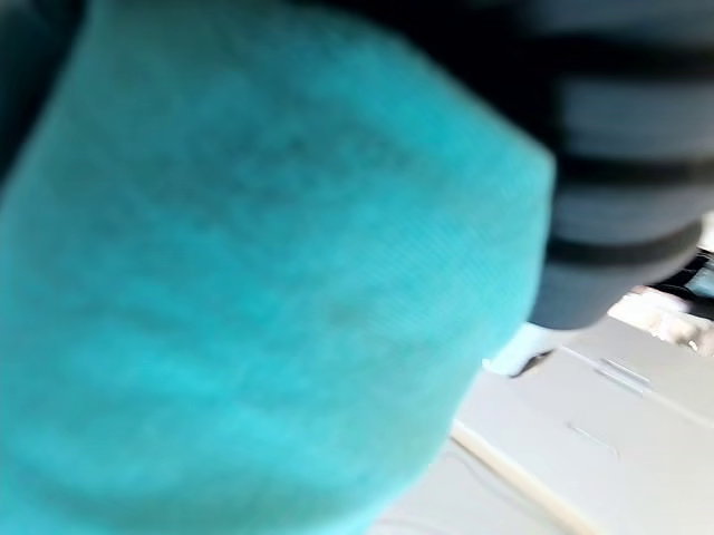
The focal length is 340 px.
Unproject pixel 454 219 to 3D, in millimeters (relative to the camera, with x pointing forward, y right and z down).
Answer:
(63, 17, -11)

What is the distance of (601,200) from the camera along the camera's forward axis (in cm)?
6.3

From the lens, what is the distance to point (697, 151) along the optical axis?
0.054m

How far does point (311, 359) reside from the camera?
60 mm

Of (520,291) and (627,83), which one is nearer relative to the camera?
(627,83)

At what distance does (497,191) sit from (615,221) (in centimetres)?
2.3

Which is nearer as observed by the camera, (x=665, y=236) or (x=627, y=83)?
(x=627, y=83)

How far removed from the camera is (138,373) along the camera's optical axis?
0.192 feet

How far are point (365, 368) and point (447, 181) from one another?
0.125 feet

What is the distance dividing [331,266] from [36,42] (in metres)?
0.079

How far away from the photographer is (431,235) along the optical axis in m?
0.063

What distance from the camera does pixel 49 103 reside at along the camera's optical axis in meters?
0.067

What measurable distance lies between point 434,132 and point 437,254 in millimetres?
22

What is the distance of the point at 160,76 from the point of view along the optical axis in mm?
51

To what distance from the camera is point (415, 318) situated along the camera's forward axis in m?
0.065

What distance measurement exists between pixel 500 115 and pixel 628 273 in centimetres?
4.8

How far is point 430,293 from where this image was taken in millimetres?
65

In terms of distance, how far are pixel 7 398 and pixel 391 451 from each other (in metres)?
0.077

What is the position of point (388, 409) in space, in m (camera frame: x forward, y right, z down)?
(0.067, 0.004, 0.026)

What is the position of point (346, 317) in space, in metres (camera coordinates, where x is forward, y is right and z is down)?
(0.061, -0.004, 0.007)
